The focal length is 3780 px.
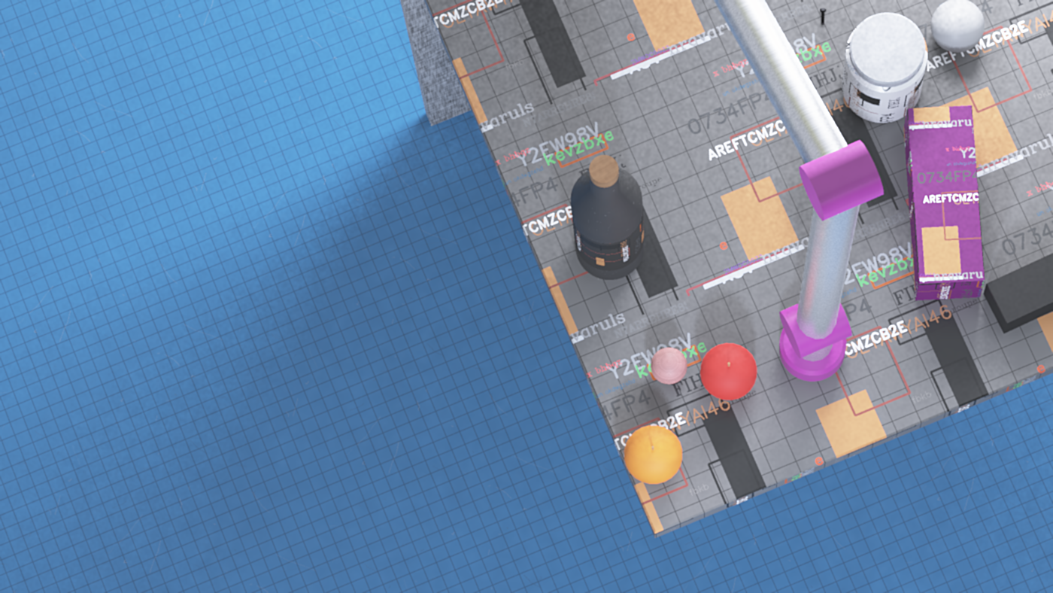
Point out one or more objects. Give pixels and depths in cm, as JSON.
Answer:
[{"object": "jar", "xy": [884, 68], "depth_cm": 406.4}, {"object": "ball", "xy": [957, 25], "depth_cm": 415.4}]

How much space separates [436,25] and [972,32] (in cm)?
59.7

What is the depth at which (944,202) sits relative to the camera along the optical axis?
408.9cm

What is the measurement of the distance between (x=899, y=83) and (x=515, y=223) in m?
0.969

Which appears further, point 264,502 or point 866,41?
point 264,502

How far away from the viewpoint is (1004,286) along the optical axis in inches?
161.08

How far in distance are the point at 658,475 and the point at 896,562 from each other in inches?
32.37

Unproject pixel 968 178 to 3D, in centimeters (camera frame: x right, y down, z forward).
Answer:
(47.8, -12.7, 409.5)

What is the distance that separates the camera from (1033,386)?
4.845 meters

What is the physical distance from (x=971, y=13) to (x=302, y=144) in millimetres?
1131

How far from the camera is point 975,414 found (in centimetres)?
483.9

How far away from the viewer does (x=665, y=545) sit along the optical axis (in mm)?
4813

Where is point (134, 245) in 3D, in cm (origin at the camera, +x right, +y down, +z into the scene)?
(-51.2, -6.6, 494.3)

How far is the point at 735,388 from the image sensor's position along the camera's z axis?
407.3cm

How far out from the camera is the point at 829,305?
384.9 cm

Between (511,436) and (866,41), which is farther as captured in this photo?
(511,436)

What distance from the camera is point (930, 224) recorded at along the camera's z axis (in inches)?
160.76
